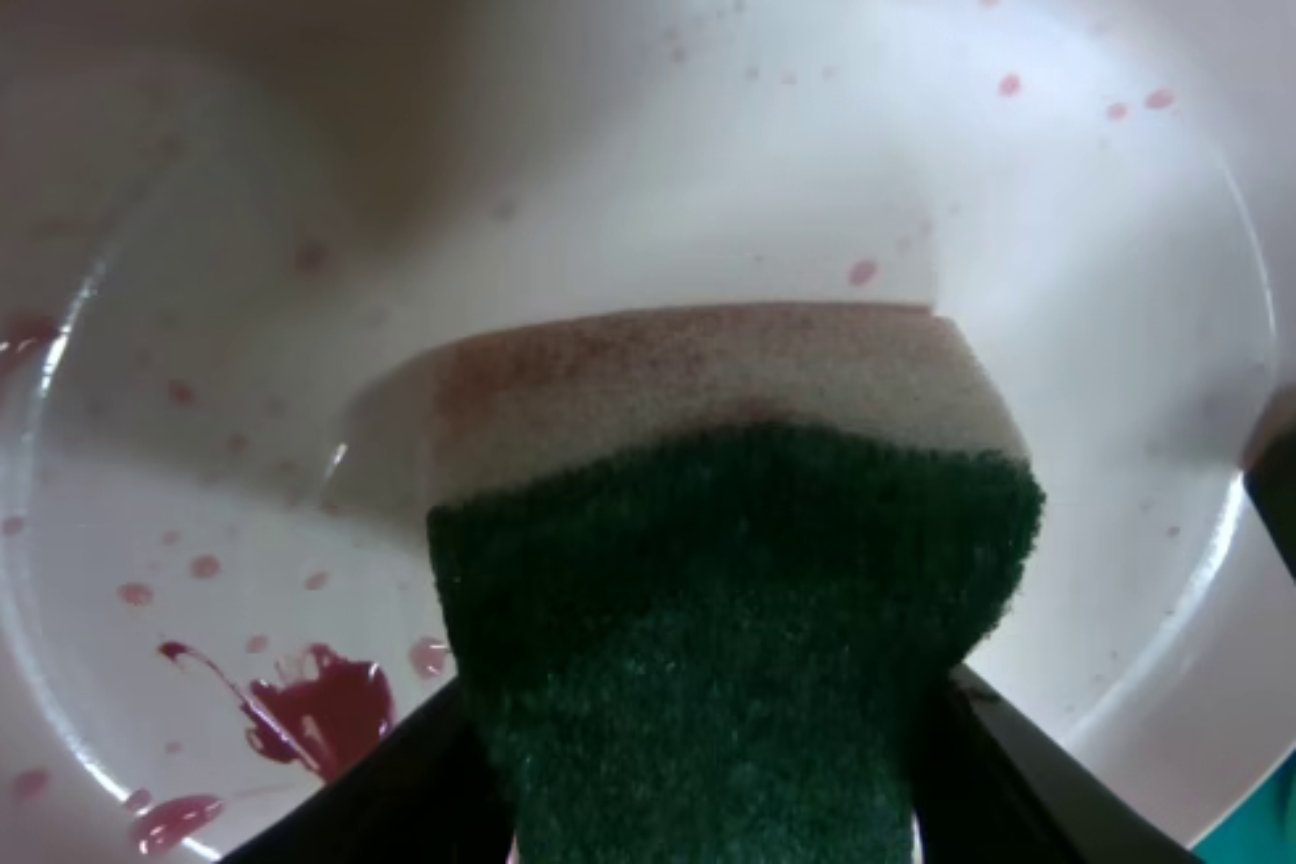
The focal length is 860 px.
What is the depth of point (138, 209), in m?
0.08
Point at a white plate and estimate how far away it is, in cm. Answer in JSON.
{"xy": [662, 154], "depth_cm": 8.6}
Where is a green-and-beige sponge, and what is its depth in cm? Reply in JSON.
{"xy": [744, 549], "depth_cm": 7.0}
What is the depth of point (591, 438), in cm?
7.3
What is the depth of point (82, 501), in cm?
9.1
